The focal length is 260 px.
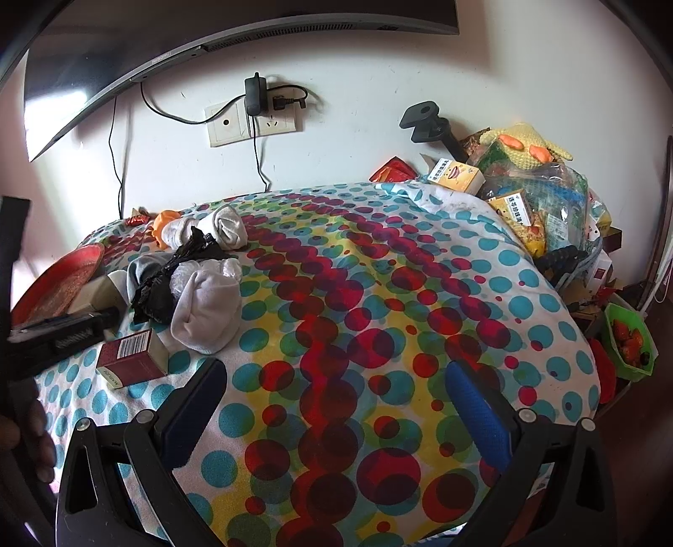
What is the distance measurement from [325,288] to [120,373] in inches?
7.97

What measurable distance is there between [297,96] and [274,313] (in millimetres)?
397

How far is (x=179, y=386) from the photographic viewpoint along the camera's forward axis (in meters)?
0.161

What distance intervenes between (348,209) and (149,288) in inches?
11.43

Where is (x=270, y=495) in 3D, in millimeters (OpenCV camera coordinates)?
(-36, 114, 104)

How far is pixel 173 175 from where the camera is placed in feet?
1.440

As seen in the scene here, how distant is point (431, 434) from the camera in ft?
0.417

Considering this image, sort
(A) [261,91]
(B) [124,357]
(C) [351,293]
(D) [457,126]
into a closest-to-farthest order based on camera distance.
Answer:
(B) [124,357] → (C) [351,293] → (A) [261,91] → (D) [457,126]

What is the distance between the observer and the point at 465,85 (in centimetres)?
36.2

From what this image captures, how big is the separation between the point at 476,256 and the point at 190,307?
0.933 feet

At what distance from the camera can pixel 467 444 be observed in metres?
0.117

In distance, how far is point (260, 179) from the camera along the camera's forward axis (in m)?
0.476

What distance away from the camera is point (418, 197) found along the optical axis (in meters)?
0.360

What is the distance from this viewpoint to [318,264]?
27.4 cm

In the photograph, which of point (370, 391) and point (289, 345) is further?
point (289, 345)

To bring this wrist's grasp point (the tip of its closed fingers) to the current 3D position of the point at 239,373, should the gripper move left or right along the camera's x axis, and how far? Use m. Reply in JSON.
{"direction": "left", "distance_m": 0.070}

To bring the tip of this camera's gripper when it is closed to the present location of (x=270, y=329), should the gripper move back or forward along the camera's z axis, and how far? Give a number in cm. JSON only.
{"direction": "forward", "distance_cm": 7.6}

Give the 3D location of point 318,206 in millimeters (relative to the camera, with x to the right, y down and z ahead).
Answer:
(-28, -126, 402)

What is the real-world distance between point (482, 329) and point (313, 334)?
0.445ft

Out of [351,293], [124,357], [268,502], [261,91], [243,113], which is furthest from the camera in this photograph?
[243,113]

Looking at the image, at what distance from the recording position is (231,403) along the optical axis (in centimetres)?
15.1

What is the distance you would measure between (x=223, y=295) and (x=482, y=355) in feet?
0.644

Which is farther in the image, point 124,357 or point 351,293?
point 351,293

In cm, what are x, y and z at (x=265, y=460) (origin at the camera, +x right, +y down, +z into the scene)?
(-4.0, 10.1, 12.1)

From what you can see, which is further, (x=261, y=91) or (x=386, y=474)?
(x=261, y=91)

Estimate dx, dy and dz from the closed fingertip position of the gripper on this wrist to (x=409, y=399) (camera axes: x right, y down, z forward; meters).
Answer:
(0.045, 0.035, 0.018)

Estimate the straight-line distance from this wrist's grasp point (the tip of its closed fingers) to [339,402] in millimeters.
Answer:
42
